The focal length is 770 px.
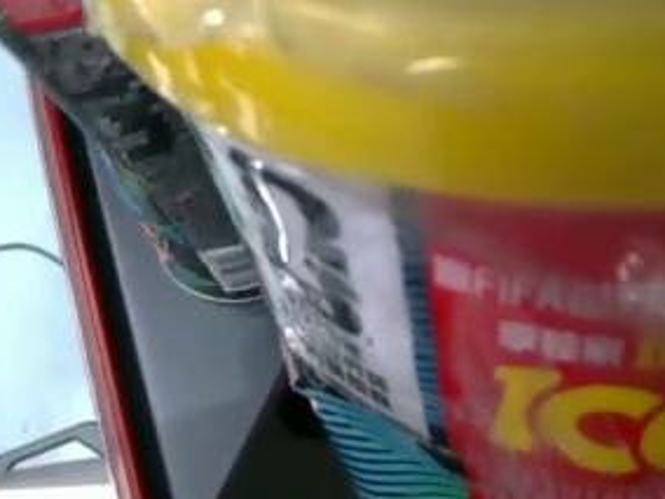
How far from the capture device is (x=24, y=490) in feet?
3.643

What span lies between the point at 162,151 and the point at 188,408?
11.0cm

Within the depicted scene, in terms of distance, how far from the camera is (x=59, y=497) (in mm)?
1096

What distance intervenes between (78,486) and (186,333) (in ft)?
2.977

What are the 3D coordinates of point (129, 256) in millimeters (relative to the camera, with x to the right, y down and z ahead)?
(-75, 2, 306)

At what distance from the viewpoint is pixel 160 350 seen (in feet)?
0.942

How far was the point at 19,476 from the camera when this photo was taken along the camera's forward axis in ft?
3.662

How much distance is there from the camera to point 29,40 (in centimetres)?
15.9

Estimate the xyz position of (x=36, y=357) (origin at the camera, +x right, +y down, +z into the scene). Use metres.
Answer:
(-0.420, 0.155, 1.185)

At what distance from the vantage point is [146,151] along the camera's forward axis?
0.194 m

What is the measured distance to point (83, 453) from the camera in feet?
3.660

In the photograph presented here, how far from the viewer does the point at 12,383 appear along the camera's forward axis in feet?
3.854

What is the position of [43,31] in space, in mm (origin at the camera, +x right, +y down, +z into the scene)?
(-55, -42, 157)

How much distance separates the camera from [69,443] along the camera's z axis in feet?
3.691
